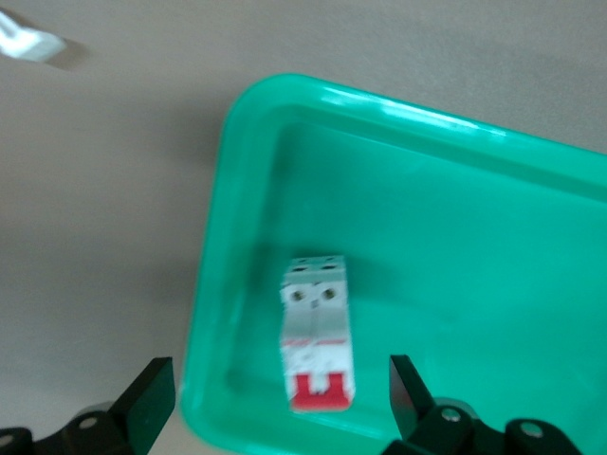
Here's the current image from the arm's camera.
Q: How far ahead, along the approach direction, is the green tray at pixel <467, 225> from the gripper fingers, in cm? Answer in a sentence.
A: The forward distance from the fingertips along the gripper's pointing direction to the green tray at pixel <467, 225> is 7 cm.
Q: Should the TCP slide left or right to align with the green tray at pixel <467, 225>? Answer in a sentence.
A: In the photo, the green tray at pixel <467, 225> is found to the right of the gripper.
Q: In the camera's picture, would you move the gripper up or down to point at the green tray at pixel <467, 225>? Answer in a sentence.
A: In the camera picture, the jaws need to travel toward the green tray at pixel <467, 225> by going up.
